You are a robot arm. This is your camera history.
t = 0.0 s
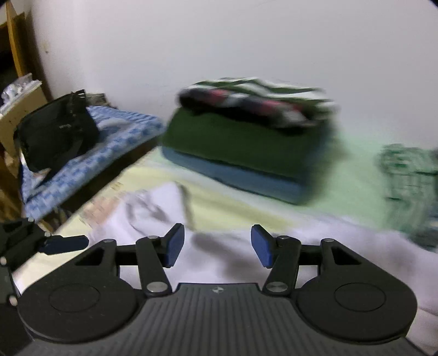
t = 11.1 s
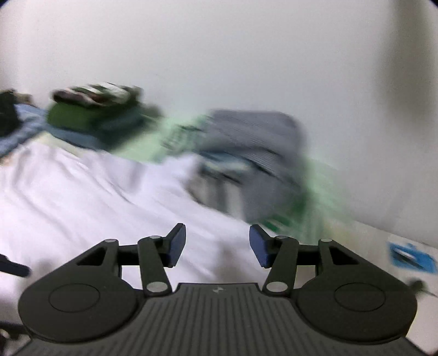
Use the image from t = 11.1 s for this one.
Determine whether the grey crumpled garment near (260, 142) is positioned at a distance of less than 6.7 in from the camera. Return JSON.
{"value": false}
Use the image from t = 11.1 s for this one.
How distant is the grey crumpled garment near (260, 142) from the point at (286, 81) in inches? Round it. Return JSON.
{"value_in": 9}
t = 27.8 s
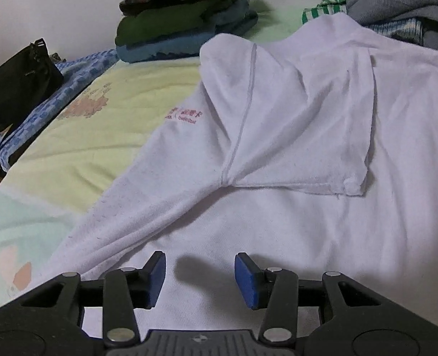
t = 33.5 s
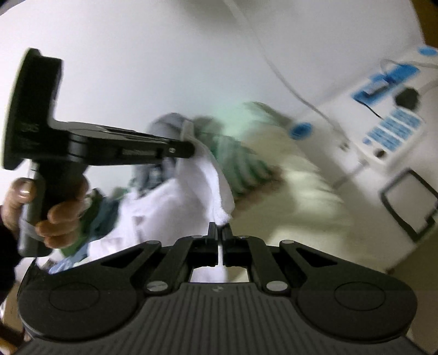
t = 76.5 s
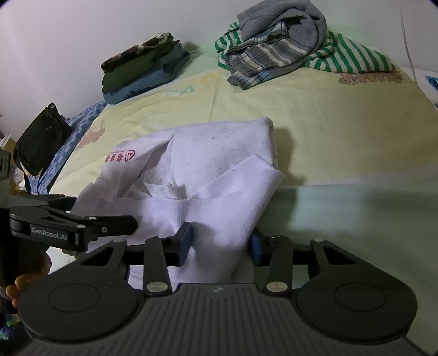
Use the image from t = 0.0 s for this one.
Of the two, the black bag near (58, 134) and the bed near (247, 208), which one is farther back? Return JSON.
{"value": "black bag"}
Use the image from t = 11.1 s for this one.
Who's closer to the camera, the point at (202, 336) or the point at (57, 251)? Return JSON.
{"value": "point at (202, 336)"}
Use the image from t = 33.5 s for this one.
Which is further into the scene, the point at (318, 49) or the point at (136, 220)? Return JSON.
{"value": "point at (318, 49)"}
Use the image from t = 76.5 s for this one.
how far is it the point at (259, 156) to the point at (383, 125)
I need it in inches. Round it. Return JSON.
{"value_in": 6}
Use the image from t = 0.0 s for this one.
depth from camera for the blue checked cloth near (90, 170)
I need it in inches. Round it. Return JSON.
{"value_in": 15}
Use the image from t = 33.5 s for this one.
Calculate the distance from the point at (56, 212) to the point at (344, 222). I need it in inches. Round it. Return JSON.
{"value_in": 10}
